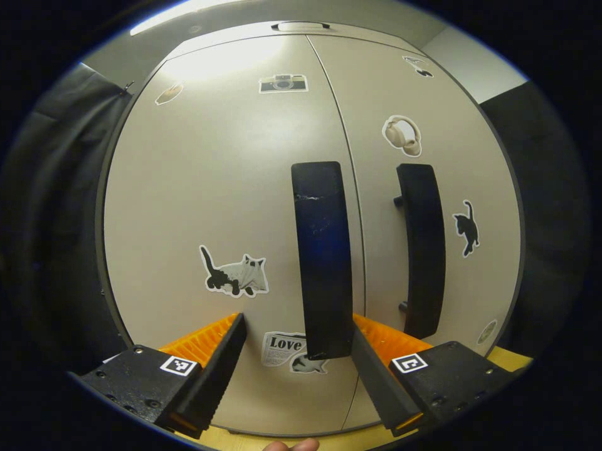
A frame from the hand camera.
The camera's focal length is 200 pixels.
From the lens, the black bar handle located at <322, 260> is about 4.2 in away.
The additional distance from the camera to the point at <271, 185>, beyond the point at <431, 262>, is 1.3 in.
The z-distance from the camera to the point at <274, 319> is 5.5 in.
